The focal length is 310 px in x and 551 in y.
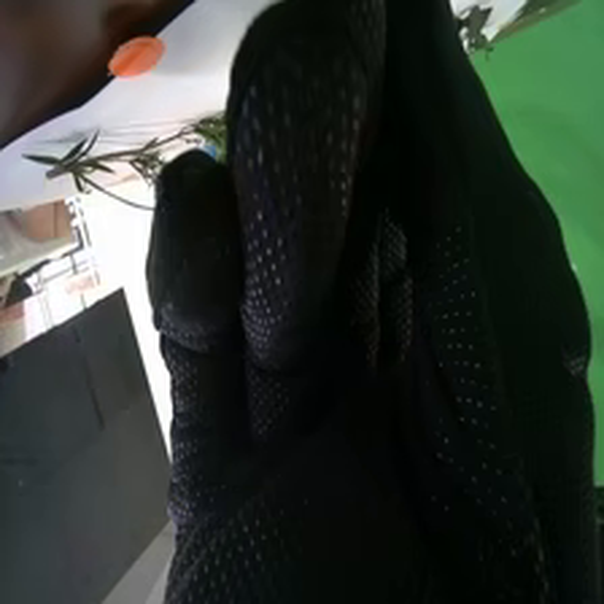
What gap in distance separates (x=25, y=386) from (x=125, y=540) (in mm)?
275

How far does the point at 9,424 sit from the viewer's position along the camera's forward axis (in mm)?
558

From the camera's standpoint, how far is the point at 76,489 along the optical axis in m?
0.629

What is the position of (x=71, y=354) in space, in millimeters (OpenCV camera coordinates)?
(-496, 66, 642)

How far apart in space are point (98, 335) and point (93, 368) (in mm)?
42

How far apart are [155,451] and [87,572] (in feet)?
0.613

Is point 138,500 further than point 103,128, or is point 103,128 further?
point 138,500

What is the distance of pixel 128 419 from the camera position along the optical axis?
28.28 inches

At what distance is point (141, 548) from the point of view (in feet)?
2.366

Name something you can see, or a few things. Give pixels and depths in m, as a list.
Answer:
- thin leafy sprig (84, 165): 0.135 m

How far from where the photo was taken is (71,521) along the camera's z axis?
24.34 inches

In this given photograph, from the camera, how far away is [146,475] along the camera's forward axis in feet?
2.445

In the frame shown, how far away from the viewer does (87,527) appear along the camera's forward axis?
63.9 cm

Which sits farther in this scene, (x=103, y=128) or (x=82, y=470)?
(x=82, y=470)

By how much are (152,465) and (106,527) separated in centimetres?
11.9

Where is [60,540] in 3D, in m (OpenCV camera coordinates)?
(-0.487, 0.271, 0.602)

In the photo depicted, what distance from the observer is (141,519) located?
2.384 ft

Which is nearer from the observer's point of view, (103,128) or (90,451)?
(103,128)
